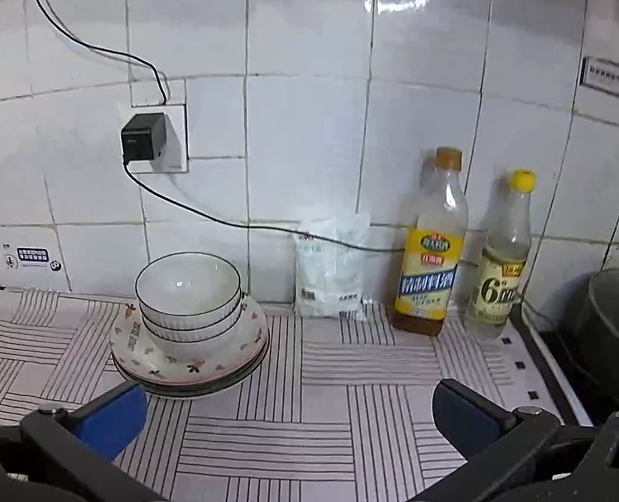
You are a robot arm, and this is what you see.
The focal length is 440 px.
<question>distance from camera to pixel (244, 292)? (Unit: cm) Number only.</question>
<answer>67.3</answer>
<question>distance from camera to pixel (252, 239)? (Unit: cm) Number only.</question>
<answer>63.5</answer>
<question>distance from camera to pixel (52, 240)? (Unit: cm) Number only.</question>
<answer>61.8</answer>
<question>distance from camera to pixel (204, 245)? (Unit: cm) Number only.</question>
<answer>63.7</answer>
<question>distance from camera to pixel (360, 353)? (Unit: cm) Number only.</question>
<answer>58.2</answer>
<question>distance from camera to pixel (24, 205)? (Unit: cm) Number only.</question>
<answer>58.7</answer>
